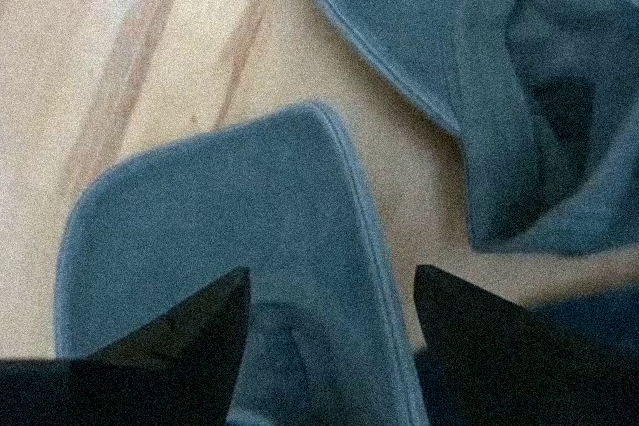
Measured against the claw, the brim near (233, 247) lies left.
